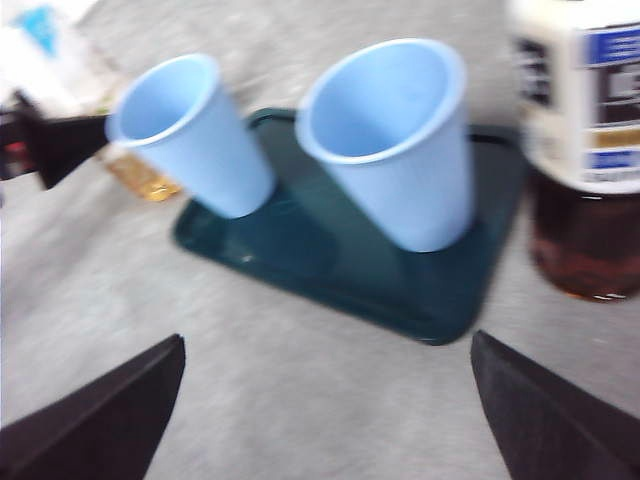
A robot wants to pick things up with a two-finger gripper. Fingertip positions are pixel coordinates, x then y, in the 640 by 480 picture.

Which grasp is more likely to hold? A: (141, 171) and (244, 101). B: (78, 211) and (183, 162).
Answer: A

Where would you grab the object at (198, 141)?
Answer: [[136, 163], [243, 111]]

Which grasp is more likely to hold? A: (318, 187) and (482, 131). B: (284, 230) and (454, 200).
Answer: A

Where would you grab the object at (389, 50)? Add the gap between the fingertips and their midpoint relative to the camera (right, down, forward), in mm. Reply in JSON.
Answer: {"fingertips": [[314, 169], [476, 123]], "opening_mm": 90, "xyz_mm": [34, -49, 244]}

